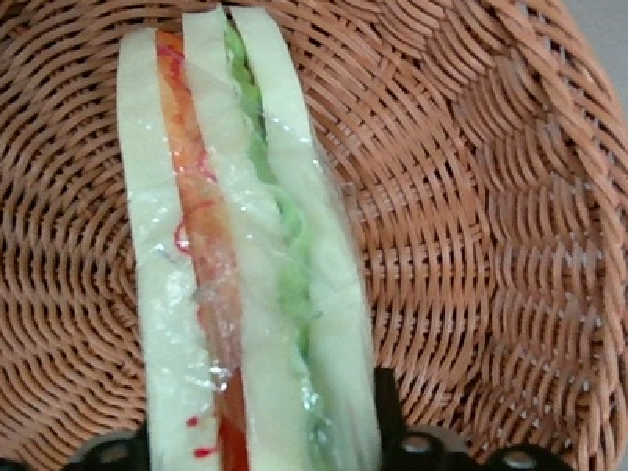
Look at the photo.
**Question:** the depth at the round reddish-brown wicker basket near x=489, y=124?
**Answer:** 19.2 cm

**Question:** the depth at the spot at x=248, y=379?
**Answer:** 13.2 cm

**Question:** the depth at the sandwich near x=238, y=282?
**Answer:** 13.8 cm

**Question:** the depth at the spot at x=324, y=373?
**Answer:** 13.6 cm

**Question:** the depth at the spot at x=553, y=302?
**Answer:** 19.2 cm

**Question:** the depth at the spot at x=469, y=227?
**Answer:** 21.2 cm

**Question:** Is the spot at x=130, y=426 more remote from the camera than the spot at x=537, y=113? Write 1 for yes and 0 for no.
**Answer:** 1

